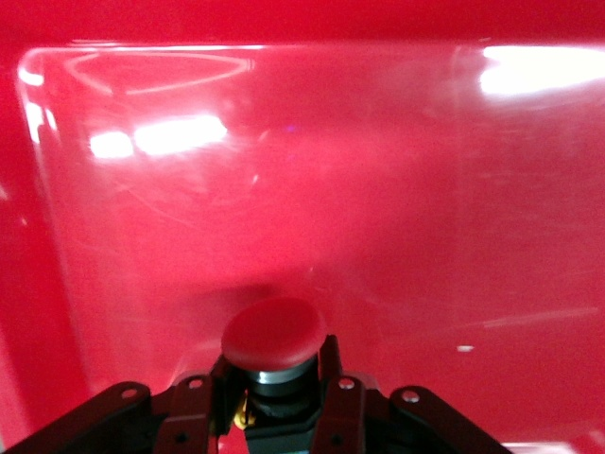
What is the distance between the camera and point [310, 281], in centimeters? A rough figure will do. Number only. 17
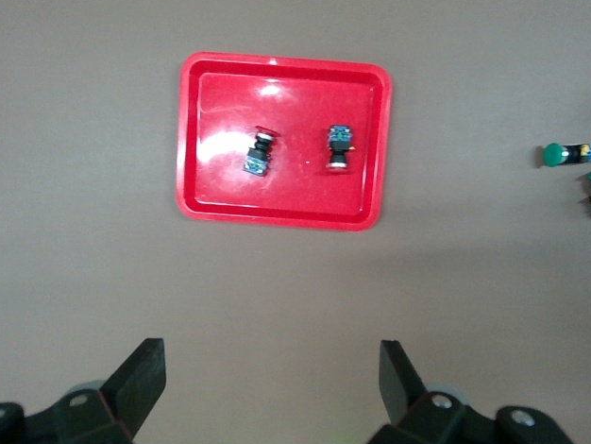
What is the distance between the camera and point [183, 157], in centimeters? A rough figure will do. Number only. 59
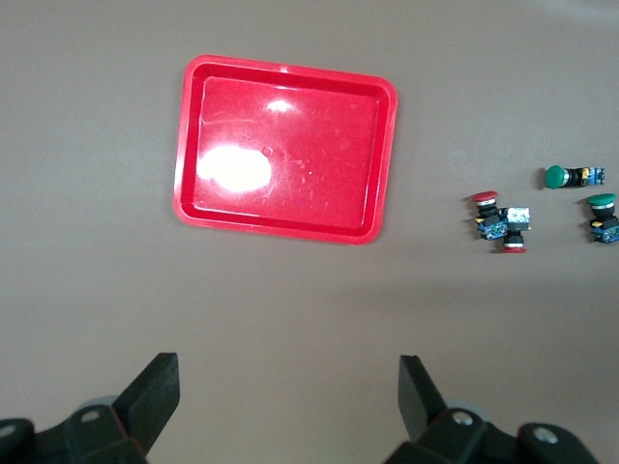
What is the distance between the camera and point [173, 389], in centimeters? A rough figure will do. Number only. 15
